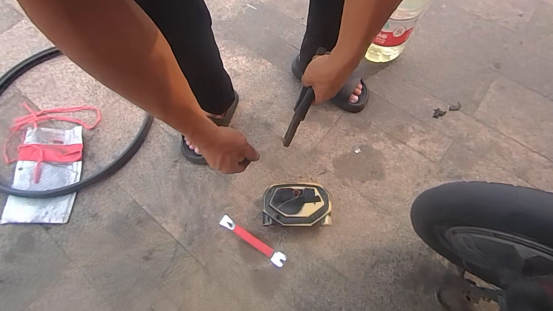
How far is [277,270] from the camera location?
2.151ft

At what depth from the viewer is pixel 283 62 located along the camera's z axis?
0.893m

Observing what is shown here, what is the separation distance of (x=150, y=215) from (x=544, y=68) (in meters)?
1.270

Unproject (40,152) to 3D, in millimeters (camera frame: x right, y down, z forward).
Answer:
(-653, -8, 744)

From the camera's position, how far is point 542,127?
77.6cm

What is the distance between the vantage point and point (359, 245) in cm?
67.3

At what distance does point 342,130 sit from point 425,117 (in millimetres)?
250

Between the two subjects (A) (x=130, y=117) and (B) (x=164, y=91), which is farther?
(A) (x=130, y=117)

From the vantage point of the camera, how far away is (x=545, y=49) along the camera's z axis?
34.94 inches

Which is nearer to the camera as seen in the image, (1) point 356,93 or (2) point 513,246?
(2) point 513,246

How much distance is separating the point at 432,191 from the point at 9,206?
3.283ft

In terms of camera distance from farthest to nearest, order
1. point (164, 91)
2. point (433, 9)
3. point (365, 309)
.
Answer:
1. point (433, 9)
2. point (365, 309)
3. point (164, 91)

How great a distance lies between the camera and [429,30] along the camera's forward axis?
3.010 feet

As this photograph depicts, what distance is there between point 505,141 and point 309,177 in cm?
56.9

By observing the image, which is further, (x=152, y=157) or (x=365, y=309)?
(x=152, y=157)

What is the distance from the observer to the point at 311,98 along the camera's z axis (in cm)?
49.2

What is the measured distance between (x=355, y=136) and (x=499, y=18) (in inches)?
27.87

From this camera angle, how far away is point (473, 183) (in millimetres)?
413

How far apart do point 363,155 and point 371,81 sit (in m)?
0.255

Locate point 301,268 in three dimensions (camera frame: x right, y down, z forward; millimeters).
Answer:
(62, 276, 656)

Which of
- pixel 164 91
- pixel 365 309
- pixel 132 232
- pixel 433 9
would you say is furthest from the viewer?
pixel 433 9

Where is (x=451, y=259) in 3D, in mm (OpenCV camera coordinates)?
(374, 222, 574)

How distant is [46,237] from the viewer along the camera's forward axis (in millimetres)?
680
